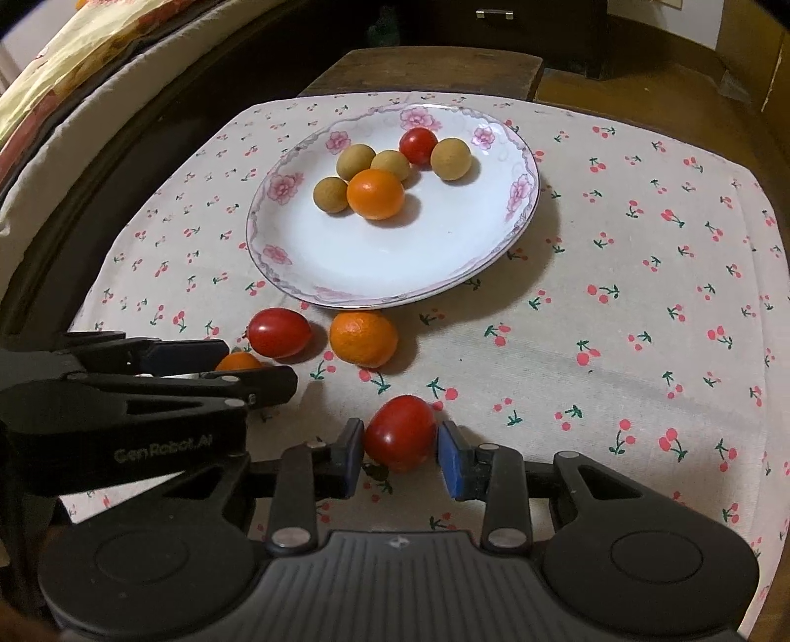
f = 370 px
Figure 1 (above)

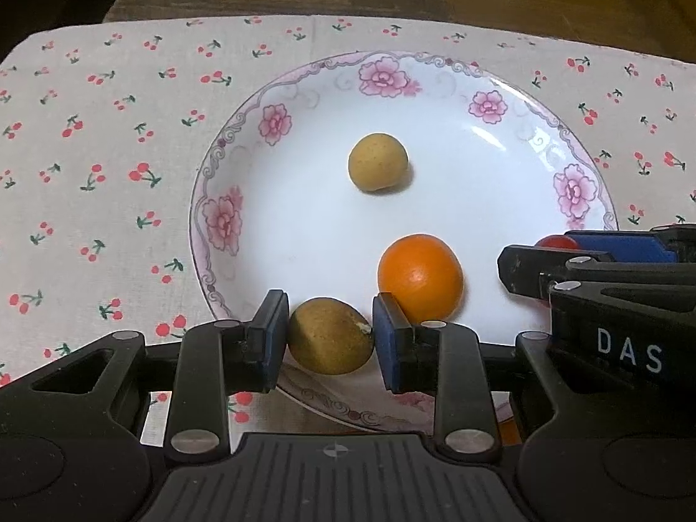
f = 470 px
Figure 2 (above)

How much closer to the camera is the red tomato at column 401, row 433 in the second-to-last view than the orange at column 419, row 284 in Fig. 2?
1.3in
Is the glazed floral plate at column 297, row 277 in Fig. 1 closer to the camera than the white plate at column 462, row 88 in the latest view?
yes
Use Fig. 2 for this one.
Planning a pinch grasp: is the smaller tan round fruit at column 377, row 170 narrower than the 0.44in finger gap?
no
